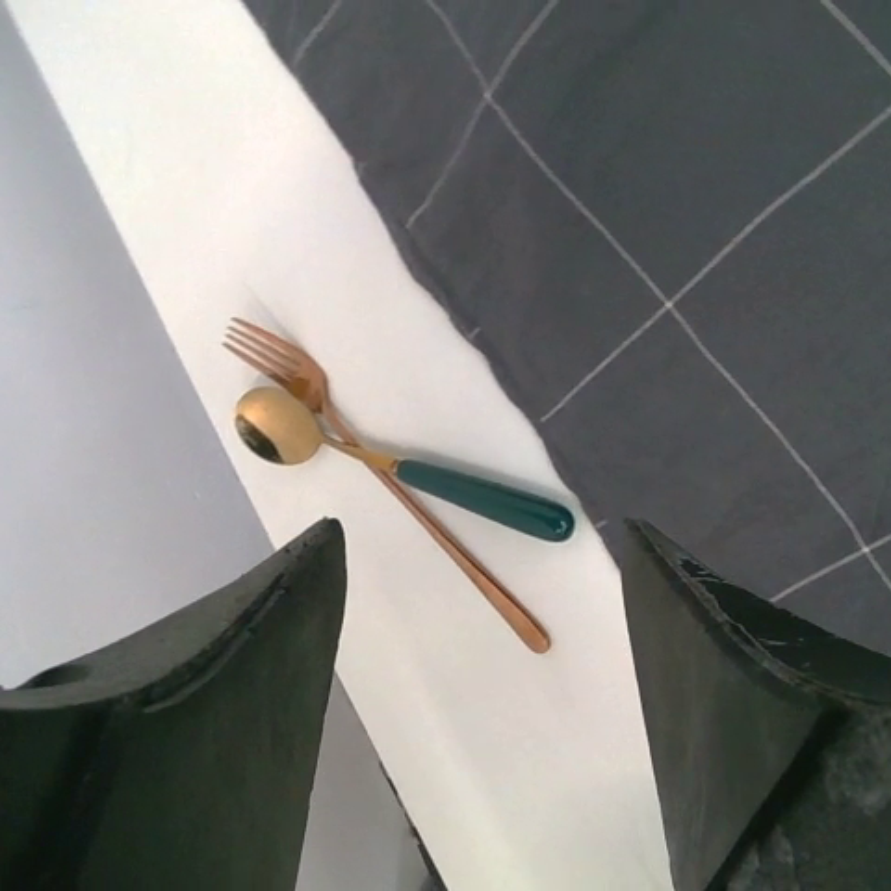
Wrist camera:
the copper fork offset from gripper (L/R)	left 4.4 in
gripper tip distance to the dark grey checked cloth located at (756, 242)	5.4 in
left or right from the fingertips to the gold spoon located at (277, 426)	left
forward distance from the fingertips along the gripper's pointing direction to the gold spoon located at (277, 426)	5.8 in
